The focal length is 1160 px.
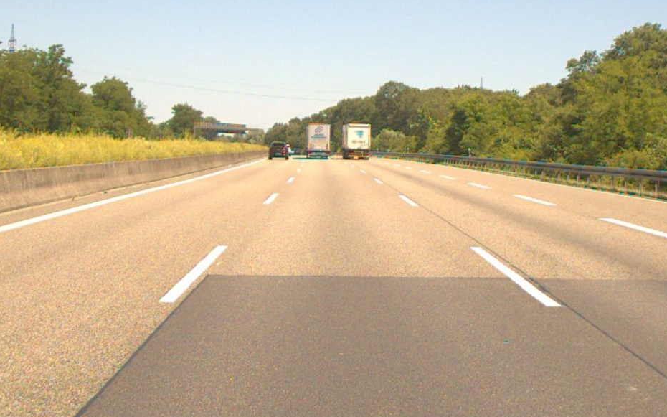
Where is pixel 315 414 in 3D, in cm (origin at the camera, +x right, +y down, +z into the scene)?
(-10, 111, 664)

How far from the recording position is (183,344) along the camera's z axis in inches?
346

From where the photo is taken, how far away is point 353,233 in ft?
64.3

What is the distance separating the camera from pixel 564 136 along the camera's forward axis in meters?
55.9

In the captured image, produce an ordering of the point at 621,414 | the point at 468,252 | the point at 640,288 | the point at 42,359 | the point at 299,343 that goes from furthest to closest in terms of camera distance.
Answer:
the point at 468,252 > the point at 640,288 > the point at 299,343 > the point at 42,359 > the point at 621,414

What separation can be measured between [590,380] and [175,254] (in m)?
9.09

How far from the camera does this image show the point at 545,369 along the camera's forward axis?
801 centimetres

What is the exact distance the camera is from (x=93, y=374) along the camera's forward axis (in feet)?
25.2

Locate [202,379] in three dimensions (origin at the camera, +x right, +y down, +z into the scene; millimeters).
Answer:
(-841, 1048, 7581)

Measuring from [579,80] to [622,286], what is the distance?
4431cm

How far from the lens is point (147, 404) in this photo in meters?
6.84

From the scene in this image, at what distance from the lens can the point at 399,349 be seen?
28.4 ft

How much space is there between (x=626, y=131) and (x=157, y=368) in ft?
158

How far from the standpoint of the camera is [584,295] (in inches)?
469

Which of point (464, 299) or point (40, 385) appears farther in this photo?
point (464, 299)

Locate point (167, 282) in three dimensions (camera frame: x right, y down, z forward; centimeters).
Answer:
(-179, 76, 1262)

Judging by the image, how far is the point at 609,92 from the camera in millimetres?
56309

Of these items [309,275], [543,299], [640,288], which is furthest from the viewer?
[309,275]

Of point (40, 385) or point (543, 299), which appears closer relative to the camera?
point (40, 385)

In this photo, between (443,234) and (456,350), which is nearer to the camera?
(456,350)

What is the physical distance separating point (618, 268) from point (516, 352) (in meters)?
6.34

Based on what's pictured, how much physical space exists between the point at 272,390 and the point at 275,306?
141 inches

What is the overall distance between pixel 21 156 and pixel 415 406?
75.9 feet
